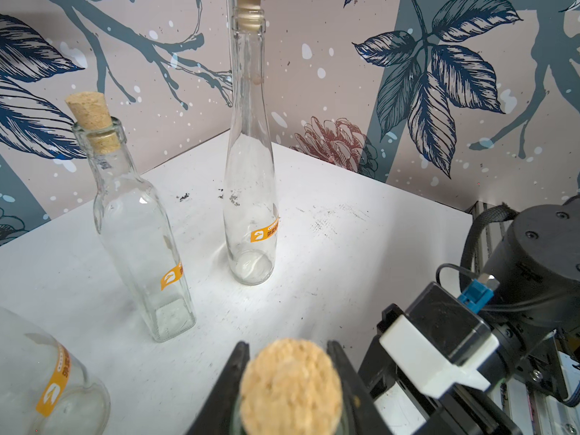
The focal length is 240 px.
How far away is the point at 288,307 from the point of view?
1.205ft

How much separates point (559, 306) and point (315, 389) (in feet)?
0.60

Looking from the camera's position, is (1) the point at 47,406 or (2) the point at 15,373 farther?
(1) the point at 47,406

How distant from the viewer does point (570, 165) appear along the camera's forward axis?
0.49 meters

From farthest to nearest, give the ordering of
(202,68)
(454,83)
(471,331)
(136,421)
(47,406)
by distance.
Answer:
(202,68) > (454,83) > (136,421) > (47,406) > (471,331)

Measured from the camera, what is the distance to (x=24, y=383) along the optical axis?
6.39 inches

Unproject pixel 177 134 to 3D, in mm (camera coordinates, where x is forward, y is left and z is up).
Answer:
(661, 308, 214)

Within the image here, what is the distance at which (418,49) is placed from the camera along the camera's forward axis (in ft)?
1.64

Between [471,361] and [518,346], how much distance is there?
4.80 inches

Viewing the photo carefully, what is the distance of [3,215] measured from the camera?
410 millimetres

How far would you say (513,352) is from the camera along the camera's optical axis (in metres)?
0.19

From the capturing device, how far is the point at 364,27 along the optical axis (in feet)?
1.72

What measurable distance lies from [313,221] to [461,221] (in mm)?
337

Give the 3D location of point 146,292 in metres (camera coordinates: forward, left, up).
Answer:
(0.244, 0.144, -0.070)

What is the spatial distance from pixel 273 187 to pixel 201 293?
0.19 m

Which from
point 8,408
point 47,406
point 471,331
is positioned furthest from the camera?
point 47,406

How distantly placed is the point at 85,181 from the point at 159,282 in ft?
1.37

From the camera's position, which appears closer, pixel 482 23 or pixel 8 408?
pixel 8 408

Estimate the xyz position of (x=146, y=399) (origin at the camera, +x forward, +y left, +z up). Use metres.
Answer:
(0.273, 0.160, -0.189)

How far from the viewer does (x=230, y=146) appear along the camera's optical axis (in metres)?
0.27

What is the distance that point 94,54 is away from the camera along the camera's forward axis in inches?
17.50

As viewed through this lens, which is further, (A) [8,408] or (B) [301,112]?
(B) [301,112]

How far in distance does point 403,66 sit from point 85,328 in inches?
27.97
